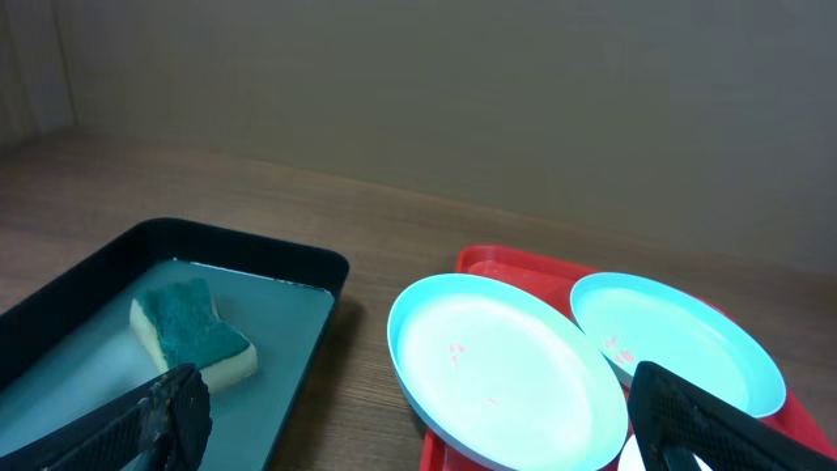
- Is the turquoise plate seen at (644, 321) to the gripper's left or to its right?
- Right.
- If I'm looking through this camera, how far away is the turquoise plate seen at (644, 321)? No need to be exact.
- 44 cm.
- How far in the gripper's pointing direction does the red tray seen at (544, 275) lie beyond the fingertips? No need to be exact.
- 35 cm.
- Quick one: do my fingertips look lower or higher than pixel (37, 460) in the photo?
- Higher.
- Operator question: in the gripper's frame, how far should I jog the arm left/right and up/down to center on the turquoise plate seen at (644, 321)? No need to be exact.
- 24 cm to the right; 20 cm down.
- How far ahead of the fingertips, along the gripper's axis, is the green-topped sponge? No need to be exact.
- 15 cm.
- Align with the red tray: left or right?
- Right.
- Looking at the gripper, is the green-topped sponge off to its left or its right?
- Left.
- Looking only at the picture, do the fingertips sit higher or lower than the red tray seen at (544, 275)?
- Lower.
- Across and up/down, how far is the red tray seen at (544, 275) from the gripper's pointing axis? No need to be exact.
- 14 cm to the right; 18 cm down.
